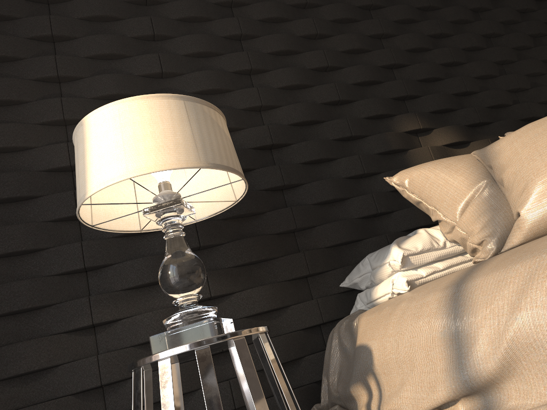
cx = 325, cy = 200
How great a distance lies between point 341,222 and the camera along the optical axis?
6.68 ft

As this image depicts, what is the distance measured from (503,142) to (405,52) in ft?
4.38

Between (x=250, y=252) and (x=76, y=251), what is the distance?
614mm

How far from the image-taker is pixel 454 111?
2.56m

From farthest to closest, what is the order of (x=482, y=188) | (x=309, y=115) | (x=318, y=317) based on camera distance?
(x=309, y=115), (x=318, y=317), (x=482, y=188)

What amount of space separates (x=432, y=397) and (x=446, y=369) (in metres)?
0.08

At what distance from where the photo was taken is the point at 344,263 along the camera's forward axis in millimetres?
2013

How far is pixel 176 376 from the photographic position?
4.36 ft

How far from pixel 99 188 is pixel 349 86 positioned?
1505mm

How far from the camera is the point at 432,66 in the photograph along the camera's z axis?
259 cm

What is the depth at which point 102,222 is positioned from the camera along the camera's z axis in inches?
54.9

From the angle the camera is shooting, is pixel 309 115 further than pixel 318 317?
Yes

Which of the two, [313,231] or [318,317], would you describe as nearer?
[318,317]

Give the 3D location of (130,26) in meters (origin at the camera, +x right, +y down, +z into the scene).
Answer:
(-0.86, -0.77, 2.07)

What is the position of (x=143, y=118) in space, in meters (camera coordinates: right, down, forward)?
(-0.46, -0.21, 1.18)

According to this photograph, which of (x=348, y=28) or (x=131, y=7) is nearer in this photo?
(x=131, y=7)

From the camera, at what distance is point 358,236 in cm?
205

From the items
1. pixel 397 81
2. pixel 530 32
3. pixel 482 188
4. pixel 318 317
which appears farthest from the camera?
pixel 530 32

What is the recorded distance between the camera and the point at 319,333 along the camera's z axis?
187cm

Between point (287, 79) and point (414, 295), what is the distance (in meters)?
1.31

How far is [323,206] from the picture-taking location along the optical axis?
2080 mm

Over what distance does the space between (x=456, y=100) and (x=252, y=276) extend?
4.99 feet

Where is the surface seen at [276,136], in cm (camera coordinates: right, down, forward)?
(-22, -29, 210)
